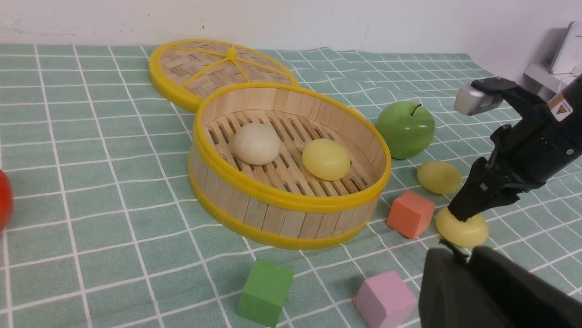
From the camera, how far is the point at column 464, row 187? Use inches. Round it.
18 in.
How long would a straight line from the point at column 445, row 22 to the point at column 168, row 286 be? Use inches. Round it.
Around 35 in.
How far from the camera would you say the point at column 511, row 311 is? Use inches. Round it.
Close to 3 in.
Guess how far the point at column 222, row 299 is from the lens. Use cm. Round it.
About 36 cm from the camera.
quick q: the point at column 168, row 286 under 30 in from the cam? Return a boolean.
True
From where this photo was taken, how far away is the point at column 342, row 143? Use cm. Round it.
That's 55 cm.
